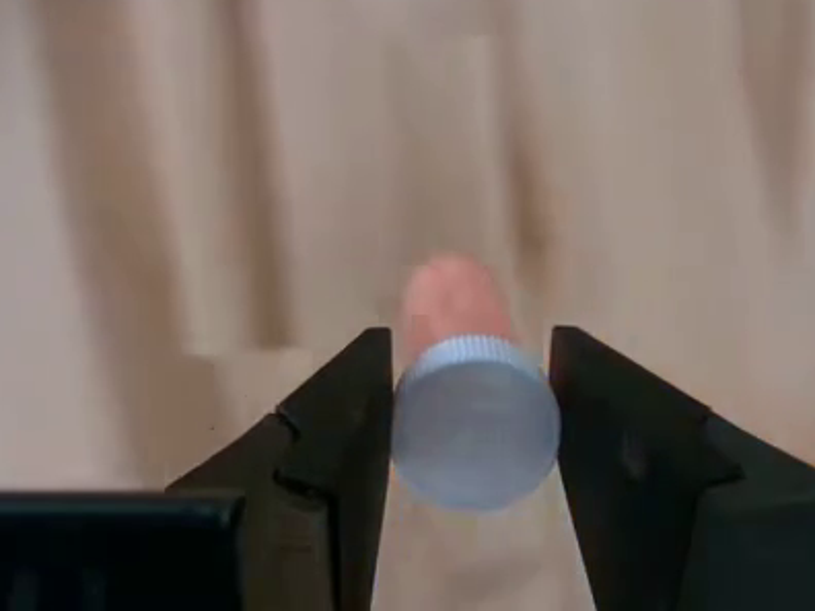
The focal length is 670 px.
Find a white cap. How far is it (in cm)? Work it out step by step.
Pixel: (474, 402)
Opposite edges: (475, 336), (475, 509)
Size in pixels = 509 - 336 = 173 px
Physical size ~ 2.5 cm
Distance = focal length * physical size / size in pixels = 670 * 2.5 / 173 = 9.7 cm
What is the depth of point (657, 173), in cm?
26.6
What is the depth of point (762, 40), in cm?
26.1
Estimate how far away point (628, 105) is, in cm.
26.4
